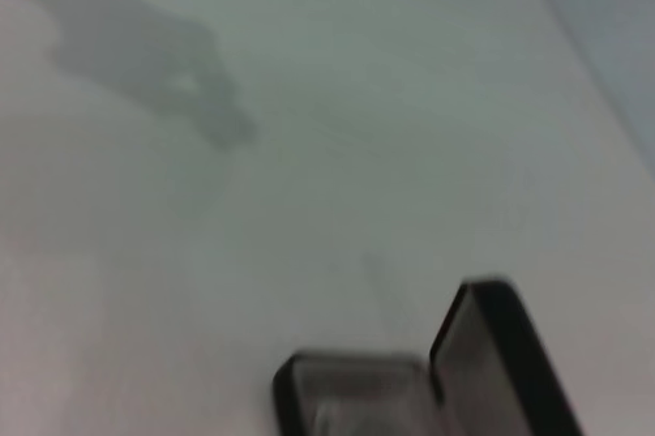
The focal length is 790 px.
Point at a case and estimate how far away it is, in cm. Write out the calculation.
Position in the image: (486, 400)
Edges: (281, 368), (551, 368)
Apparent span = 551 - 281 = 270 px
Real span ≈ 9.0 cm
Distance = focal length × real span / apparent span = 790 × 9.0 / 270 = 26.3 cm
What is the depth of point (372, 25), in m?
0.493
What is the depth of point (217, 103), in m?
0.358
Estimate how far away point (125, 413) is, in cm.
24.2
